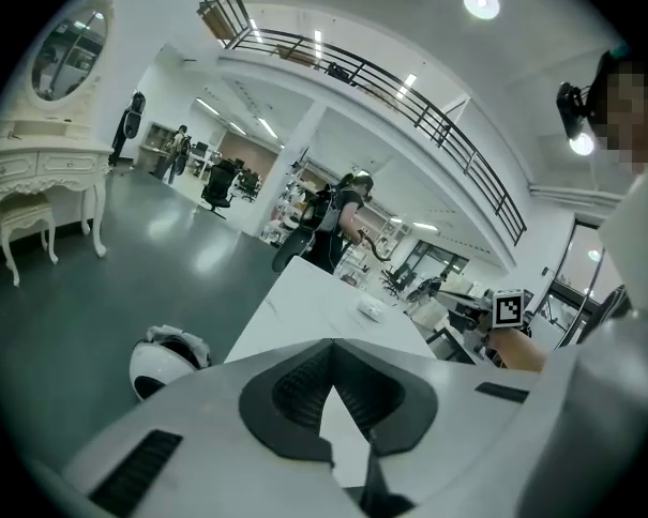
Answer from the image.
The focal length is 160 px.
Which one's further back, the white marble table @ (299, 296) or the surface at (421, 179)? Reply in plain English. The surface at (421, 179), I'd say.
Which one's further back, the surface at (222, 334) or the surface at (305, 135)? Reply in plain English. The surface at (305, 135), I'd say.
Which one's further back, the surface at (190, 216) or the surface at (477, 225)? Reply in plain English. The surface at (477, 225), I'd say.
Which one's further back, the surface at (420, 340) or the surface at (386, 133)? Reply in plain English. The surface at (386, 133), I'd say.
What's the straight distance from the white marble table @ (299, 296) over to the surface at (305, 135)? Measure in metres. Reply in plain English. Looks like 2.51 metres.
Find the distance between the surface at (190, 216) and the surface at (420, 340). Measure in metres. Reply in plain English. It comes to 2.90 metres.
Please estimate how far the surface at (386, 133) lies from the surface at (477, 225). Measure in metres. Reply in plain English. 2.41 metres
